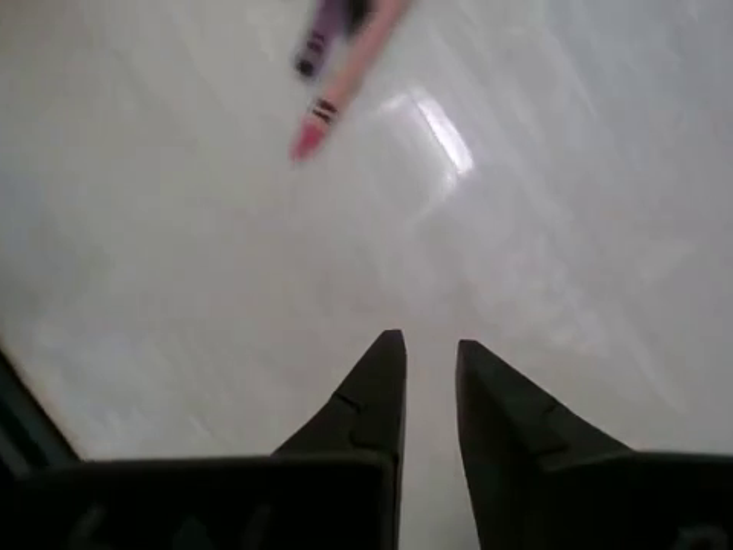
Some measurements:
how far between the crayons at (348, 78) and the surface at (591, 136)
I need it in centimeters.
10.1 centimeters
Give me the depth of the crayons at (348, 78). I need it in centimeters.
18.8 centimeters
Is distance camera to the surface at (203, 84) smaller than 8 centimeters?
No
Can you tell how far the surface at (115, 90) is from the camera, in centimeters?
18.4 centimeters
